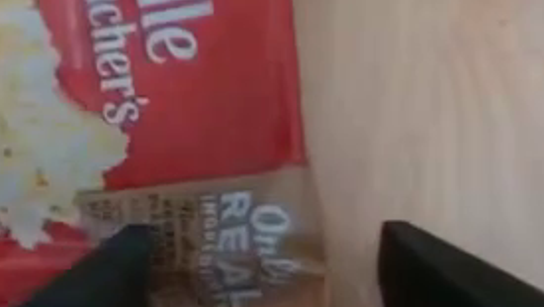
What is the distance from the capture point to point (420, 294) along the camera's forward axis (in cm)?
9.2

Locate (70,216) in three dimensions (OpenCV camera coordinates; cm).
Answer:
(-3.7, 1.2, 11.5)

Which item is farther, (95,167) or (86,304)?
(95,167)

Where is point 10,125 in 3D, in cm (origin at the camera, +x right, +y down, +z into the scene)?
(-5.2, -0.5, 12.2)

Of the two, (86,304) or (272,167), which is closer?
(86,304)

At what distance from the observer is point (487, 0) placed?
0.412 ft

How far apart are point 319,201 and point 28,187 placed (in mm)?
55

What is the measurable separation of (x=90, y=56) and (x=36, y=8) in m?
0.018

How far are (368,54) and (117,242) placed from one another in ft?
0.204

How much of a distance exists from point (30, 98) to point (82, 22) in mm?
18

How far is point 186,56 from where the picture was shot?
119 millimetres

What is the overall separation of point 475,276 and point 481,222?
2.9 centimetres

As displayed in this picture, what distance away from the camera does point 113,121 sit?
0.118 m

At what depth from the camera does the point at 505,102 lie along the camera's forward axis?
11.9 cm

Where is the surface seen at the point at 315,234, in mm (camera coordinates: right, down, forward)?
(7, 13, 109)

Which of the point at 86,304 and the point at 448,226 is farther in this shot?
the point at 448,226

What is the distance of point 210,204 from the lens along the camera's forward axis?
0.111 meters

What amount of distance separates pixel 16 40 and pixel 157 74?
0.033 meters

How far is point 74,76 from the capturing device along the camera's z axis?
122 mm

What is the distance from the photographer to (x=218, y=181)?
0.111 m

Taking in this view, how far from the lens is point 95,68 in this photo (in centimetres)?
12.1
